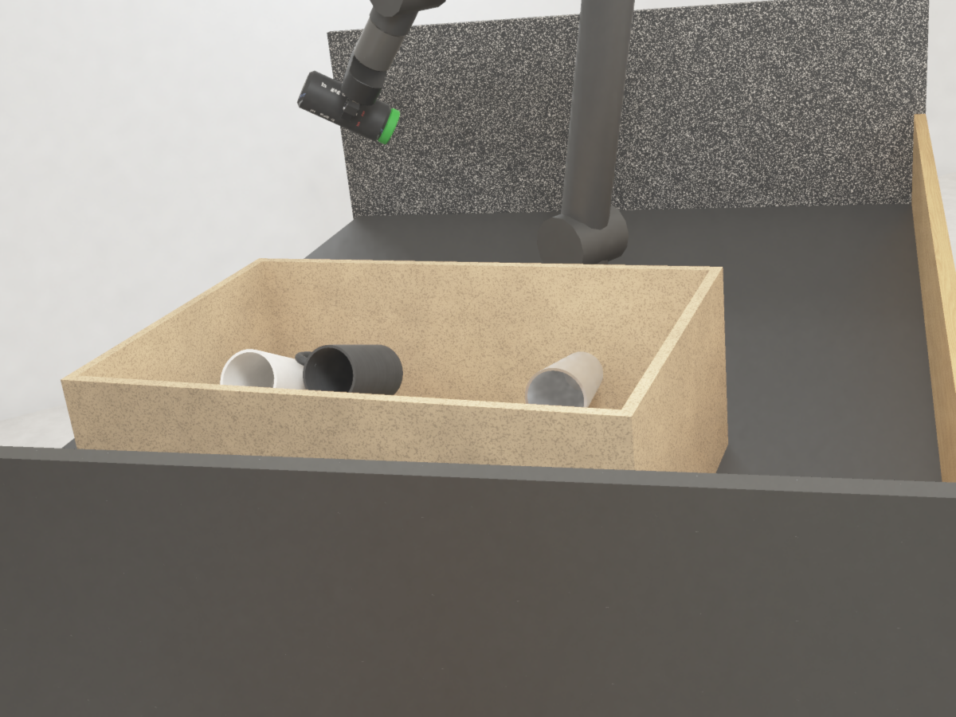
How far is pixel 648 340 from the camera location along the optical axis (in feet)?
4.78

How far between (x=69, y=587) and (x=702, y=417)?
671 mm

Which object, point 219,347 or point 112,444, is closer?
point 112,444

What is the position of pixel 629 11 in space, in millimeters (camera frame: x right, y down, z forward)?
(183, -417, 1511)

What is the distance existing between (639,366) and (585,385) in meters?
0.13

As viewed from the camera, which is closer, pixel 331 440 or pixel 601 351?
pixel 331 440

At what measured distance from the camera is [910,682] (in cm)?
80.7

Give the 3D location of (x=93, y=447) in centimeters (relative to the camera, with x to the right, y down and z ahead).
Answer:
(-39.9, 9.2, 130.3)

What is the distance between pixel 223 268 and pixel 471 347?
8.223 ft

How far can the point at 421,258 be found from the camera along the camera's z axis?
2310 mm

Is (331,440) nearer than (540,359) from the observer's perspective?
Yes

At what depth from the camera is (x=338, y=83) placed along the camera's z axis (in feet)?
6.38

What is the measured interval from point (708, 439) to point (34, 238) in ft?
9.07

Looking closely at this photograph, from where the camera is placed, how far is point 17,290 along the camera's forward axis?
365.1 centimetres

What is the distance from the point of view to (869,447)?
1.44 meters

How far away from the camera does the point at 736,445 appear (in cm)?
147.8

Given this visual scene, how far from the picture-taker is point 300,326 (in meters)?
1.63
